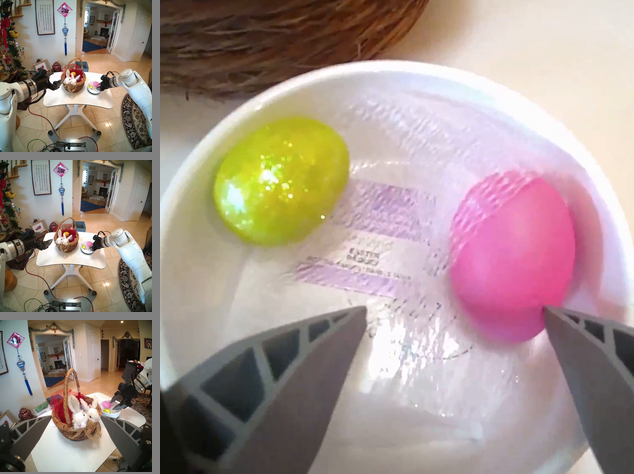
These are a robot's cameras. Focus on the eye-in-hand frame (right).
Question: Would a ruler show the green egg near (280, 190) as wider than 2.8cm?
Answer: yes

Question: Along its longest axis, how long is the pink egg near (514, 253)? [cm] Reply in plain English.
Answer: 5.8cm end to end.

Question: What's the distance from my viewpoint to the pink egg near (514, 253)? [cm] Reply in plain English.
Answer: The camera is 12.3cm from the pink egg near (514, 253).

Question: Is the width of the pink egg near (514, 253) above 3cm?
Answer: yes

